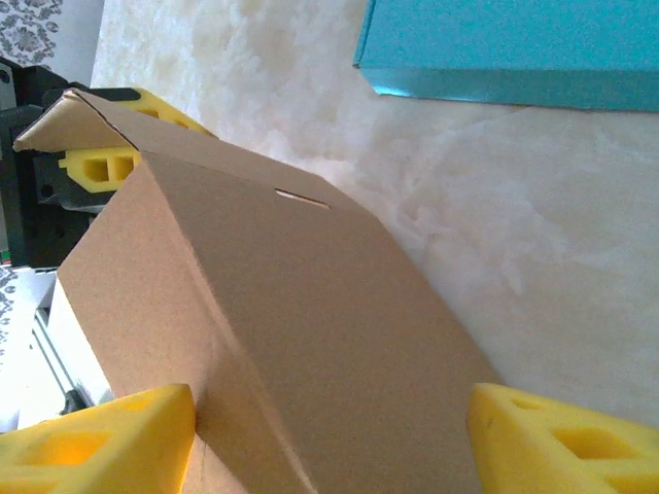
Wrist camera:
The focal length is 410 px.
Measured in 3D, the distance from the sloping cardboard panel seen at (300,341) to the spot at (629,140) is 16.7 cm.
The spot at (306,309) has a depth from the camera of 11.9 cm.
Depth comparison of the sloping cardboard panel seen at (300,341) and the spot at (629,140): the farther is the spot at (629,140).
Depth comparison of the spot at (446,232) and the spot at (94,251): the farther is the spot at (446,232).
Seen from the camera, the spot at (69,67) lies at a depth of 60.4 cm.
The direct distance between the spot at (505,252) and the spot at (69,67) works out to 68.4 cm.
